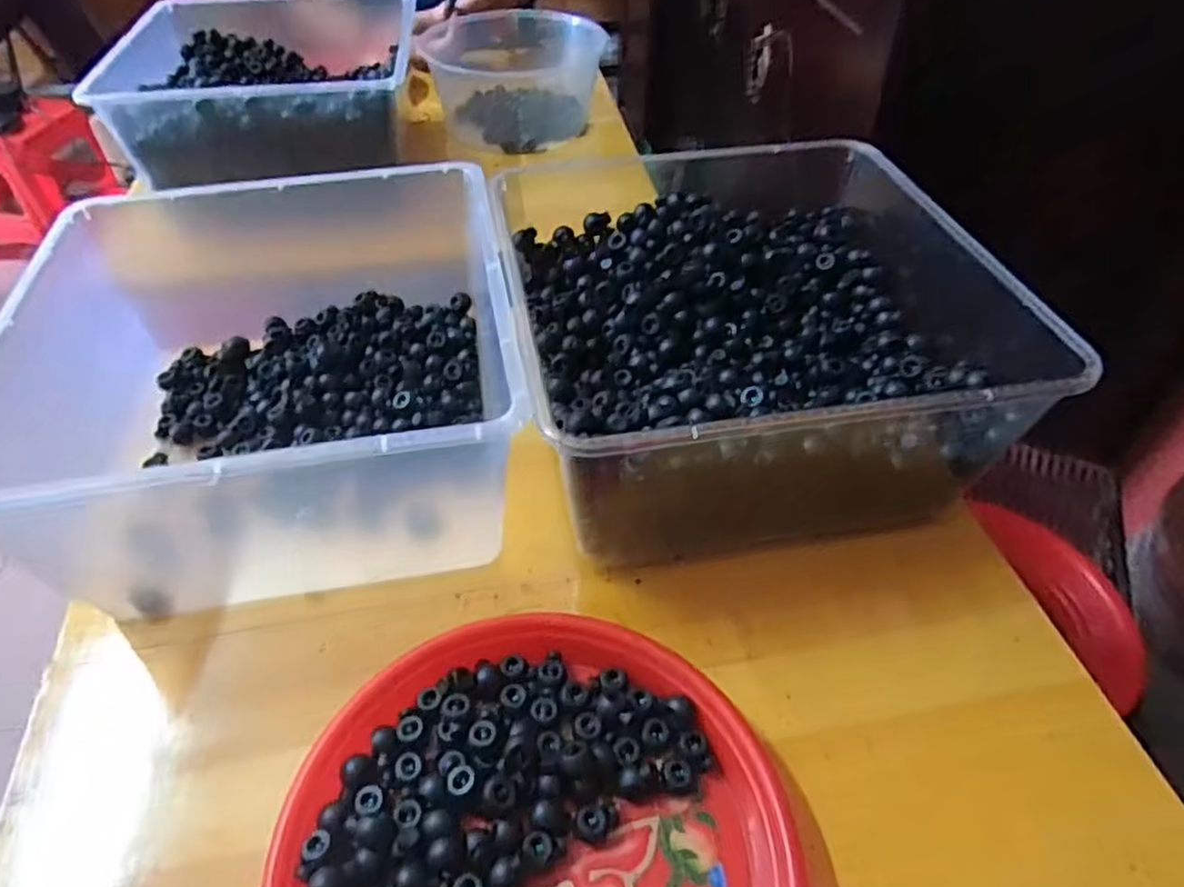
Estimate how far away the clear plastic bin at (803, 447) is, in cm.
49.7
